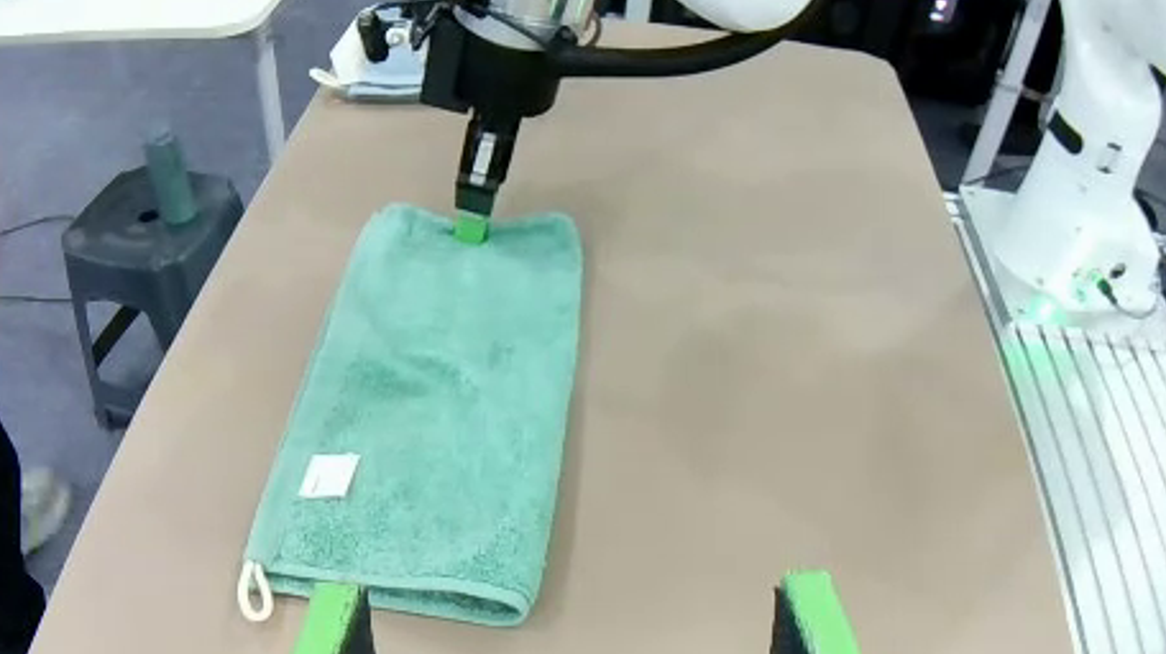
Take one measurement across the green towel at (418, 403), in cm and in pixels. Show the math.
Actual span ~ 16.7 cm
Endpoints: (303, 385), (563, 426)
Span in pixels = sqrt((563 - 303)**2 + (426 - 385)**2) = 263 px
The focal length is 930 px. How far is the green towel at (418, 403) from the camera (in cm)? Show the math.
Distance from the camera = focal length * actual span / span in pixels = 930 * 16.7 / 263 = 59.1 cm
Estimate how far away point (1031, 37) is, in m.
1.915
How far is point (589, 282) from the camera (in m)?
0.678
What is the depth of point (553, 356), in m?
0.606
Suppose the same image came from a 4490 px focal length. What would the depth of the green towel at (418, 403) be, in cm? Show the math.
Distance from the camera = focal length * actual span / span in pixels = 4490 * 16.7 / 263 = 285.1 cm
